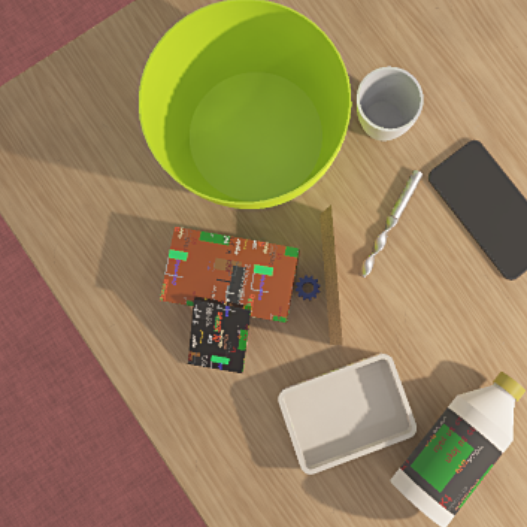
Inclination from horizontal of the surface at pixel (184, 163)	77 degrees
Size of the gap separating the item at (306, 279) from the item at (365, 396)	7 cm
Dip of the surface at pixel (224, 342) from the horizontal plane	36 degrees
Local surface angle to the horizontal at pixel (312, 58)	81 degrees
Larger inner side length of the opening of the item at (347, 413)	11 cm
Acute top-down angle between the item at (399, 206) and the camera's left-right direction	61 degrees
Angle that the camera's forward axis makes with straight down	6 degrees
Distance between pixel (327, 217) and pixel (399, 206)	8 cm
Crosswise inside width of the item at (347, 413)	8 cm
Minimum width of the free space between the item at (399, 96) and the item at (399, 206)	4 cm
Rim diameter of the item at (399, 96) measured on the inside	6 cm
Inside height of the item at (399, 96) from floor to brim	8 cm
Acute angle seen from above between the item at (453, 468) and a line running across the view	50 degrees
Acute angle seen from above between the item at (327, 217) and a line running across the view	86 degrees
